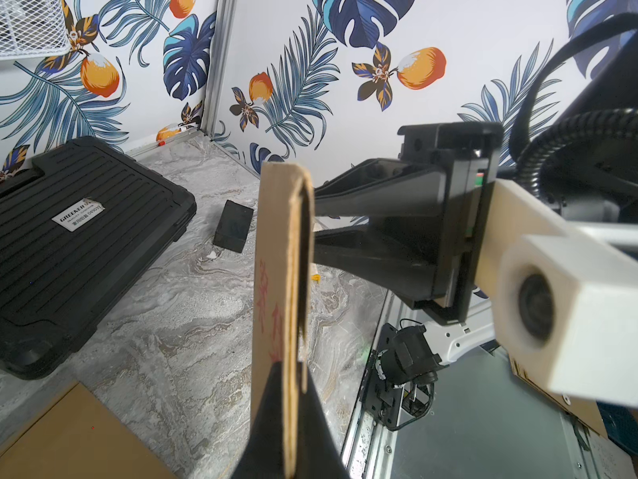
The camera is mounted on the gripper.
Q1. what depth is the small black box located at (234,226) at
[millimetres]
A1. 602 mm

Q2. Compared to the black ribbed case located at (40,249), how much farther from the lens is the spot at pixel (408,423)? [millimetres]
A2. 190 mm

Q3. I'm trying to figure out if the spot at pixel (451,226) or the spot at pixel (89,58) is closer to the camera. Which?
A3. the spot at pixel (451,226)

